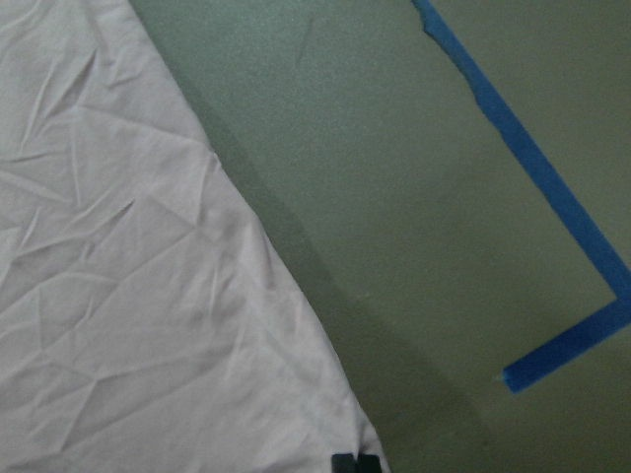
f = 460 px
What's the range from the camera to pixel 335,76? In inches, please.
Pixel 335,76 sits about 8.0 inches away.
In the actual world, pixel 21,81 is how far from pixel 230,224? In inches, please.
Approximately 5.1 inches.
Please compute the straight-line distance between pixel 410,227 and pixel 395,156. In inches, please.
That's roughly 1.2 inches.
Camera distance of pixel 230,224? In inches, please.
About 7.7 inches.
